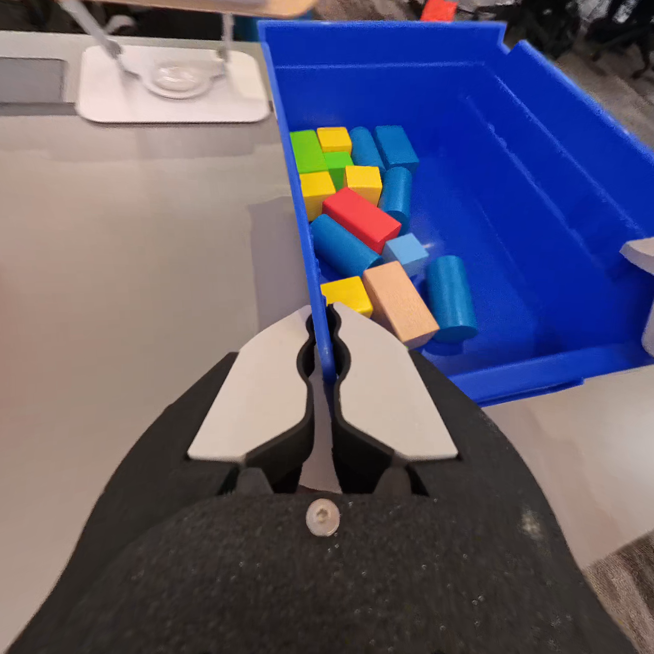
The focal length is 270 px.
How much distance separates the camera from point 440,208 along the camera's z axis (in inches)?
10.76

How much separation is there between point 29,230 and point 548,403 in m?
0.53

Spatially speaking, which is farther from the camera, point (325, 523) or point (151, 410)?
point (151, 410)

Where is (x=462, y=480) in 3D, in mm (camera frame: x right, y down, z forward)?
(29, 33, 58)

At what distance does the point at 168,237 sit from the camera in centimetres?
28.0

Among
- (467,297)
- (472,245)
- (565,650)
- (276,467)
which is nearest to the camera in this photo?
(565,650)

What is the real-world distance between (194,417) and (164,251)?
0.846 ft

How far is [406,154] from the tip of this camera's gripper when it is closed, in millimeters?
211

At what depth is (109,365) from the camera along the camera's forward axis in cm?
22.4

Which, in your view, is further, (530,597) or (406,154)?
(406,154)

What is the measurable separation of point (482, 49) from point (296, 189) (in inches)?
10.07

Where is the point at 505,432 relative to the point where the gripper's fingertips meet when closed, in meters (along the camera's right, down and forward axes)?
(0.163, 0.105, 0.106)

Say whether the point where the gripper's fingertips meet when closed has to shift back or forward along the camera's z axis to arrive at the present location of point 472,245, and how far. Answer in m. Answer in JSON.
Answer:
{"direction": "forward", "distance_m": 0.111}

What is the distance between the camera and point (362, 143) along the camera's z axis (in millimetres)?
265

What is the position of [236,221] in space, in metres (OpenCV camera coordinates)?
(-0.099, -0.115, 0.300)

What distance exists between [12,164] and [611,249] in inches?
21.22

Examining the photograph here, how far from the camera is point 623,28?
2315 millimetres

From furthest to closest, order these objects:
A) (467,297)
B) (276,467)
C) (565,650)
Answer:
(467,297) → (276,467) → (565,650)

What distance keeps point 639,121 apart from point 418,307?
3206 mm

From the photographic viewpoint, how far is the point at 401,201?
233mm

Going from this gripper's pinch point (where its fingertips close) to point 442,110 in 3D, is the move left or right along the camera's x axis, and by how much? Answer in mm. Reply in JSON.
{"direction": "right", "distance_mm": 120}

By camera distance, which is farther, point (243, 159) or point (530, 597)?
point (243, 159)

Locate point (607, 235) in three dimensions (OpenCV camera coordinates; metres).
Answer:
(0.184, -0.060, 0.180)

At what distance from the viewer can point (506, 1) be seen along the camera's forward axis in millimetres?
2456

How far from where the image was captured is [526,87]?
0.719ft

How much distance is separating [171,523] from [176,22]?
1.75 meters

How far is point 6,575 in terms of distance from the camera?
16.8cm
